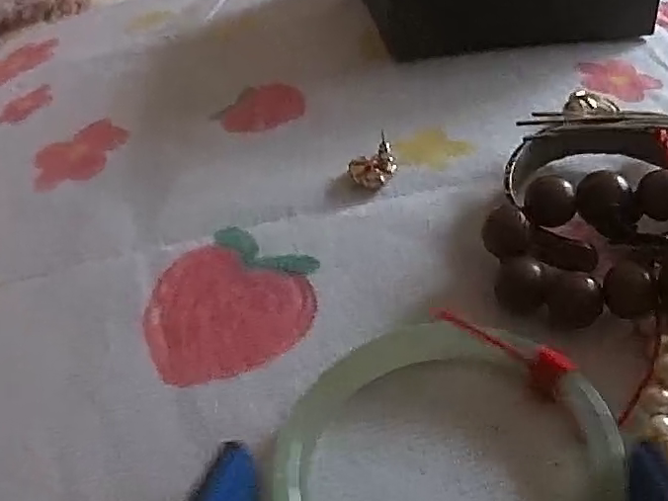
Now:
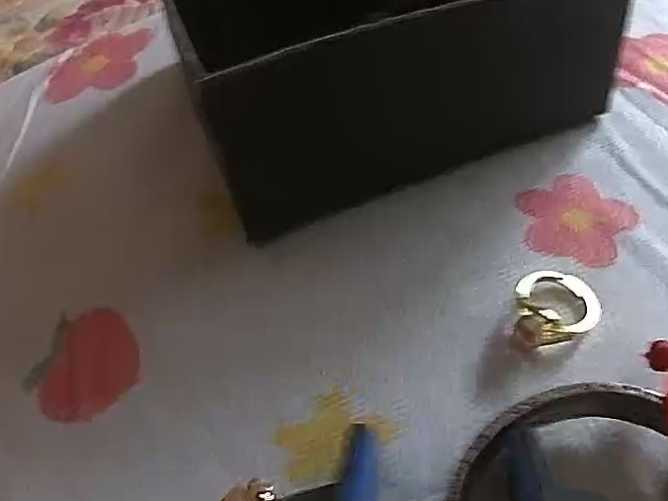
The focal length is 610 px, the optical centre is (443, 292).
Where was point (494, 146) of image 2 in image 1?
[567, 37]
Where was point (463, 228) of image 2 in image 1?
[539, 73]
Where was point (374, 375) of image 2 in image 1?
[466, 125]
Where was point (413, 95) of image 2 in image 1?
out of view
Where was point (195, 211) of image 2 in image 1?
[354, 48]
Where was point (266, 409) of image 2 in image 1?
[389, 132]
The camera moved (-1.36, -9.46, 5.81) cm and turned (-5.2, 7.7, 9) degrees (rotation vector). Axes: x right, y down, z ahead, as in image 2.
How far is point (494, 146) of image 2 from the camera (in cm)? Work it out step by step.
In image 1: (567, 37)
Lens distortion: too large to triangulate
Depth by eye ≈ 18.2 cm
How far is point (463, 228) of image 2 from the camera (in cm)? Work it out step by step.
In image 1: (539, 73)
Lens distortion: too large to triangulate
Depth by eye ≈ 16.8 cm
